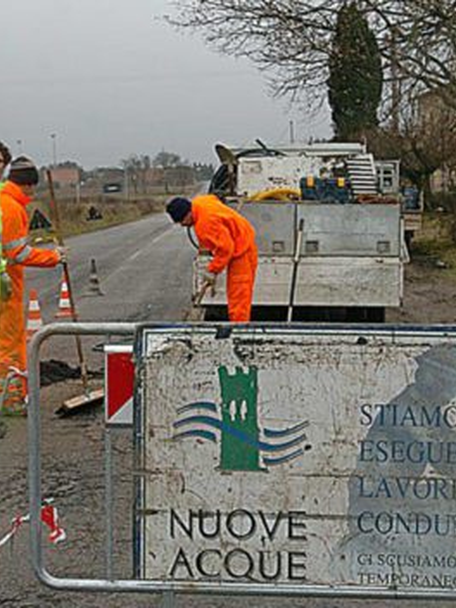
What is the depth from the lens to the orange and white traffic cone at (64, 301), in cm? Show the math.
Edges: (65, 281), (60, 319)
Physical size parallel to the image plane ~ 36.2 cm
Apparent size = sqrt((65 - 60)**2 + (319 - 281)**2) = 38 px
Focal length ~ 1220 px
Depth = focal length * physical size / apparent size = 1220 * 36.2 / 38 = 1162.2 cm
